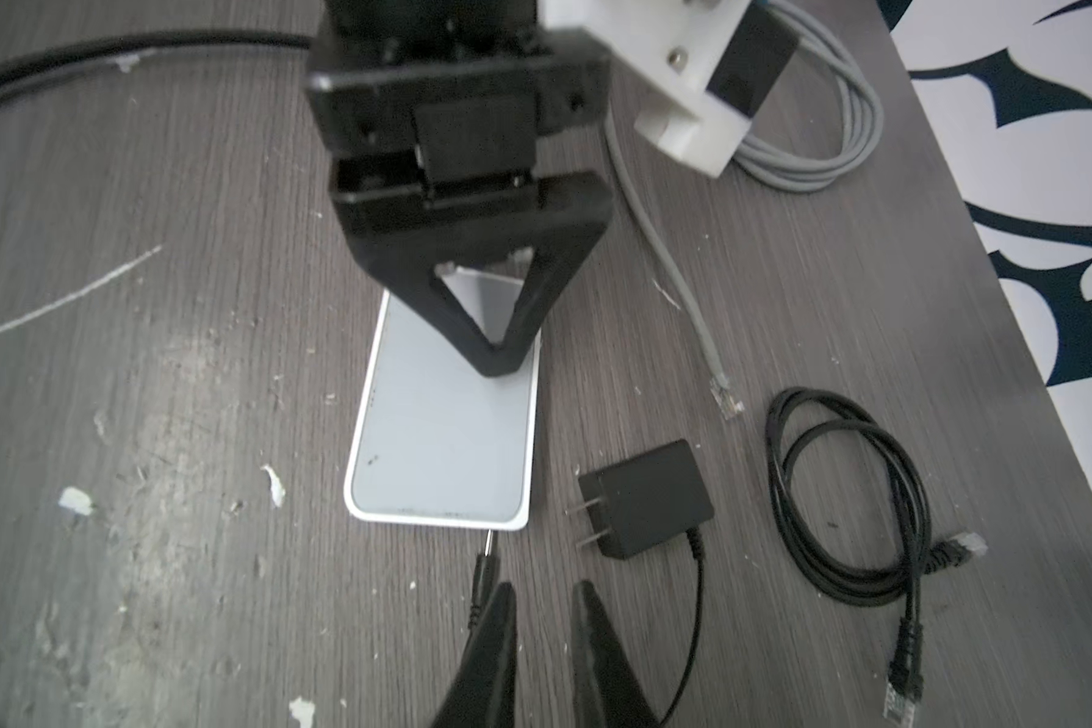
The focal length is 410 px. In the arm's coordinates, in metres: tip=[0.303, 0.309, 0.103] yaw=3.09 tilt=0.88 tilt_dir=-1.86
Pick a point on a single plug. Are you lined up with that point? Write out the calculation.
Single plug: at (485, 569)
Where the gripper would land if lowered vertically: (483, 574)
Gap right in the image ~ 0.001 m
Gap up in the image ~ 0.002 m
Image right, in the arm's axes = (cos(yaw), sin(yaw)) = (cos(3.09), sin(3.09)) = (-0.999, 0.052)
Image up, in the arm's axes = (-sin(yaw), cos(yaw)) = (-0.052, -0.999)
Move = gap right * image right + gap up * image up = 0.001 * (-0.999, 0.052) + 0.002 * (-0.052, -0.999) = (-0.001, -0.002) m
Goal = tip + move = (0.303, 0.309) + (-0.001, -0.002) = (0.302, 0.307) m
Distance to move = sqrt((-0.001)**2 + (-0.002)**2) = 0.002 m
Lined up (within 0.02 m)? 0.002 < 0.02, so yes
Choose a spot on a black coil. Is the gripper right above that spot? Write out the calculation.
Black coil: at (848, 503)
Where the gripper would land if lowered vertically: (483, 574)
Gap right in the image ~ 0.212 m
Gap up in the image ~ 0.031 m
Image right, in the arm's axes = (cos(yaw), sin(yaw)) = (cos(3.09), sin(3.09)) = (-0.999, 0.052)
Image up, in the arm's axes = (-sin(yaw), cos(yaw)) = (-0.052, -0.999)
Move = gap right * image right + gap up * image up = 0.212 * (-0.999, 0.052) + 0.031 * (-0.052, -0.999) = (-0.213, -0.020) m
Goal = tip + move = (0.303, 0.309) + (-0.213, -0.020) = (0.090, 0.289) m
Distance to move = sqrt((-0.213)**2 + (-0.020)**2) = 0.214 m
Lined up (within 0.02 m)? 0.214 >= 0.02, so no
